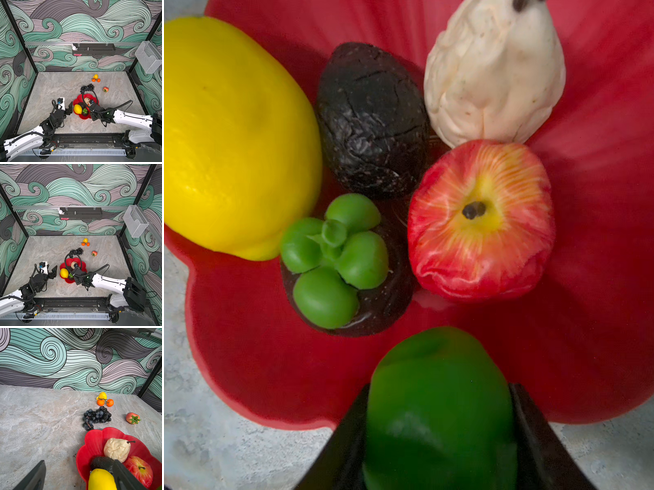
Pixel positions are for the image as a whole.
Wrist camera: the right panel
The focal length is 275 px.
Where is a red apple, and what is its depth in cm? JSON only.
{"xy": [480, 220], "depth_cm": 10.2}
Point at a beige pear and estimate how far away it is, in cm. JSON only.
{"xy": [494, 72], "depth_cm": 9.9}
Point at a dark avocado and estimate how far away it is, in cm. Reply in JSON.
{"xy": [374, 123], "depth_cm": 11.8}
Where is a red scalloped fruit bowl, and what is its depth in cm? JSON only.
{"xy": [633, 212], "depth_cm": 13.8}
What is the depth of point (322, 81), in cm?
12.7
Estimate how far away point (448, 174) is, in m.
0.11
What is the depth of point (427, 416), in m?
0.07
